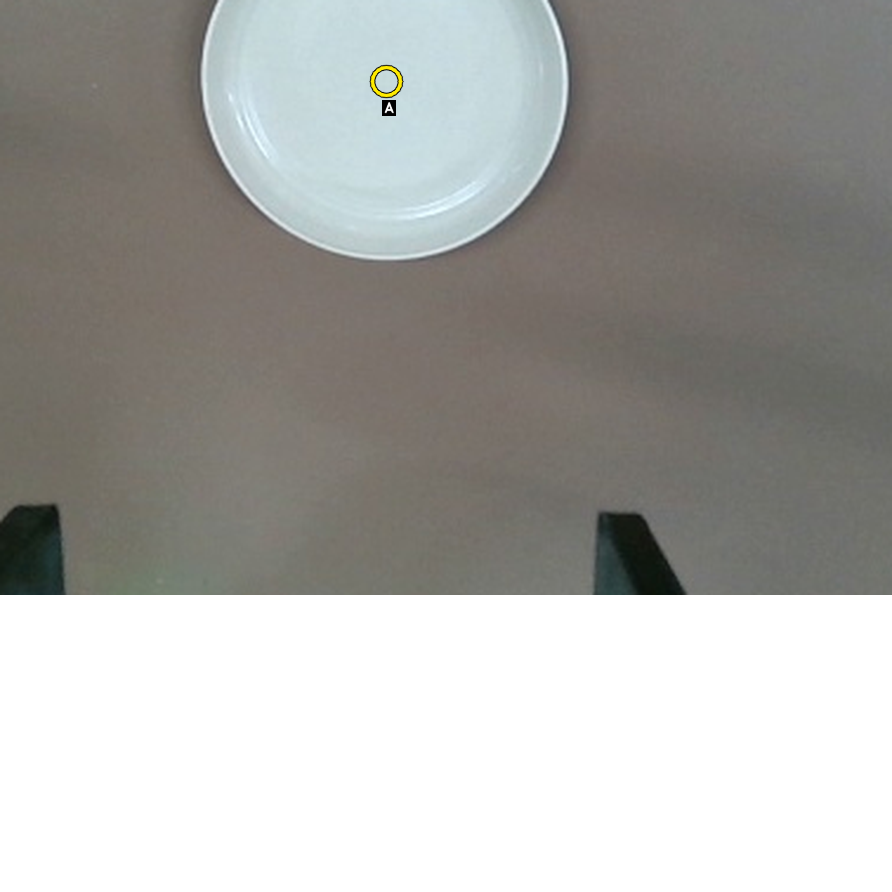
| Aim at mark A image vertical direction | up |
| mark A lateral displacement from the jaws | right: 0.8 centimeters |
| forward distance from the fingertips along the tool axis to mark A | 36.1 centimeters |
